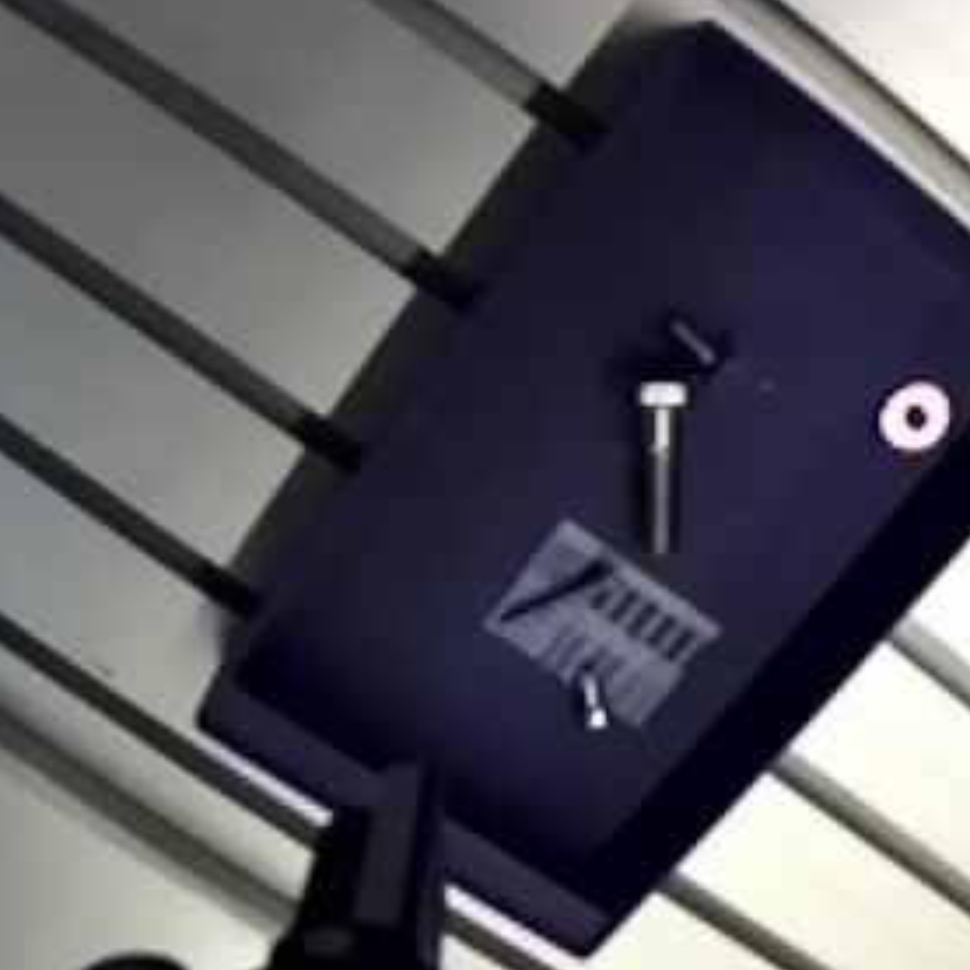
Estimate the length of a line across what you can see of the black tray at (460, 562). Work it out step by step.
Physical size ≈ 12.7 cm
Edges: (441, 361), (859, 663)
Apparent size = sqrt((859 - 441)^2 + (663 - 361)^2) = 516 px
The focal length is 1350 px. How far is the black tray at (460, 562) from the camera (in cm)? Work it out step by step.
Depth = focal length * physical size / apparent size = 1350 * 12.7 / 516 = 33.2 cm
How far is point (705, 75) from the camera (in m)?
0.287
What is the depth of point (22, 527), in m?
0.343
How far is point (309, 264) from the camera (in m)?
0.315
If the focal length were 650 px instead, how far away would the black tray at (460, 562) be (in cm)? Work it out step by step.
Depth = focal length * physical size / apparent size = 650 * 12.7 / 516 = 16.0 cm
